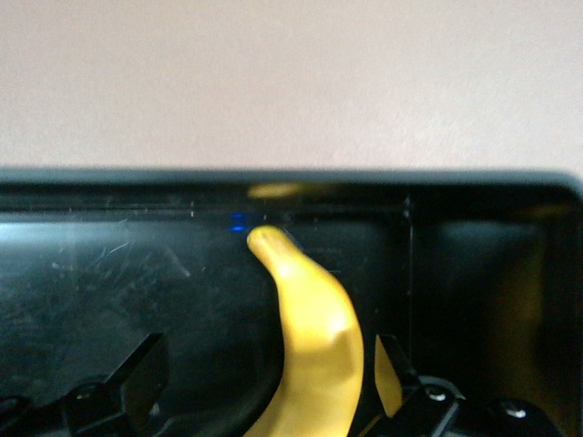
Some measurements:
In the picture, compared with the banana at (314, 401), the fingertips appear higher.
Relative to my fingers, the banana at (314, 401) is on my right.
